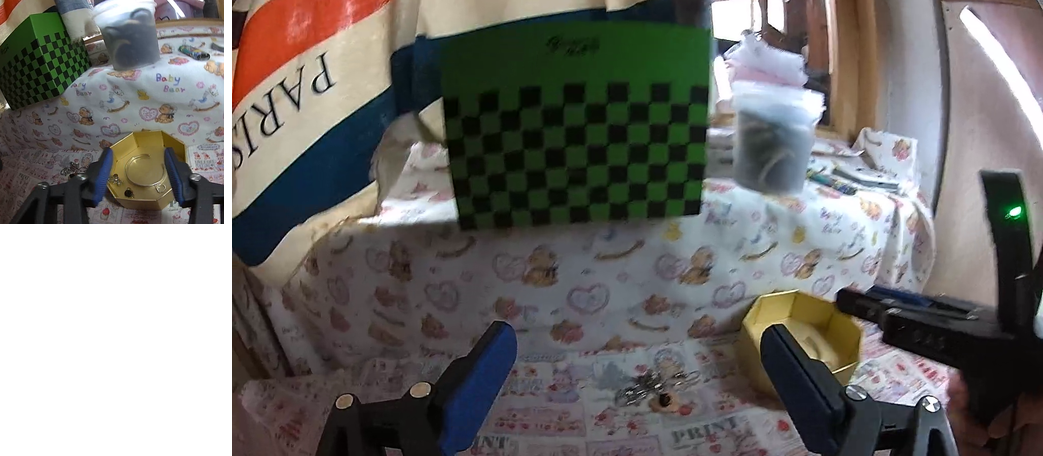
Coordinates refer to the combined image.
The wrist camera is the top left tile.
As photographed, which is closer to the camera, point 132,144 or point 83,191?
point 83,191

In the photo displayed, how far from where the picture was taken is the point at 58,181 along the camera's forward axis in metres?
0.237

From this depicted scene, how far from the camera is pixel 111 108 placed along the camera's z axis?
0.215 meters

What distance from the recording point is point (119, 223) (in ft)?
0.463

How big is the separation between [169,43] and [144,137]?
183mm

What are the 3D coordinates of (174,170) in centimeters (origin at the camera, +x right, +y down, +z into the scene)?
(4.0, 4.0, 8.0)

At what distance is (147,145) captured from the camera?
0.781 feet

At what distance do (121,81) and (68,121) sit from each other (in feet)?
0.449

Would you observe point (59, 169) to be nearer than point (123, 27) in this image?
No

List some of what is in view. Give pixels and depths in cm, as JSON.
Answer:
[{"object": "gold octagonal box", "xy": [149, 165], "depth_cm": 20.6}]

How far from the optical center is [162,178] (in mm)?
175

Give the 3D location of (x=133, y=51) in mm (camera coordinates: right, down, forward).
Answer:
(26, -82, 174)

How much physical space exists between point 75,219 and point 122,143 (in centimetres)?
18.4

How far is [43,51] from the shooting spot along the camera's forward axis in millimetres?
165

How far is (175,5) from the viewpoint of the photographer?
24.3cm

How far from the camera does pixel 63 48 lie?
20.4cm

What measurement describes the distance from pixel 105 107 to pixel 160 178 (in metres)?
0.137

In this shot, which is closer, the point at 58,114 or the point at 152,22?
the point at 152,22
